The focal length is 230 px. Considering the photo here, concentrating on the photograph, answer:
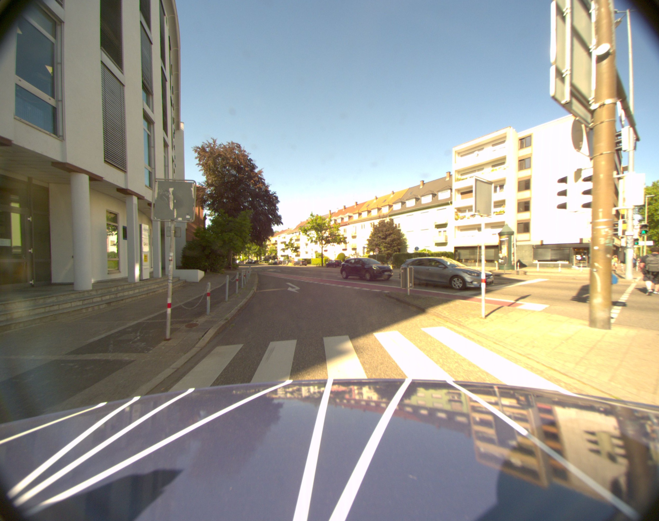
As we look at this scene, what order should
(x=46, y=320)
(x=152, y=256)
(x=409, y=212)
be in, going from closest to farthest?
(x=46, y=320)
(x=152, y=256)
(x=409, y=212)

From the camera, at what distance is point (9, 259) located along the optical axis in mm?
8042

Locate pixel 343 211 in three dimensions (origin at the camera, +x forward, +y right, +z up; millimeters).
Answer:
(68412, 3889, 15308)

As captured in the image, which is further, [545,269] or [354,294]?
[545,269]

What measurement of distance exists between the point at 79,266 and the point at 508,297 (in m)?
14.3

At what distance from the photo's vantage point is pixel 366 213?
53.9m

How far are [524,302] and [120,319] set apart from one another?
1213cm

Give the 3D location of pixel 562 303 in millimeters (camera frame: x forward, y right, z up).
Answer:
(7501, 7496, -1299)

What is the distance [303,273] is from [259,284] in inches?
362

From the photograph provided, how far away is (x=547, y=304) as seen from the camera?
23.7 ft

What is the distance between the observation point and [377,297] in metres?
9.18

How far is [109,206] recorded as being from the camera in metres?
9.96

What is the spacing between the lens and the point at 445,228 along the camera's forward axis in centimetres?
3713

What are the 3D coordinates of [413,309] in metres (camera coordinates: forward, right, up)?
(6.60, 2.37, -1.32)

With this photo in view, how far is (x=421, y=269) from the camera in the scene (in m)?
11.4

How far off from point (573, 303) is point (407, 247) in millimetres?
37058

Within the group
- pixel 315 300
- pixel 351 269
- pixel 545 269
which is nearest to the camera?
pixel 315 300

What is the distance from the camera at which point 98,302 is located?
274 inches

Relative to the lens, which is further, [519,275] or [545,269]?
[545,269]

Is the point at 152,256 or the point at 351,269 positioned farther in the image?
the point at 351,269

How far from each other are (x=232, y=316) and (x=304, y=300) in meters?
3.19

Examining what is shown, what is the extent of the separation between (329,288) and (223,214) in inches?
796

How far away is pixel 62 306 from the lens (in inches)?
243
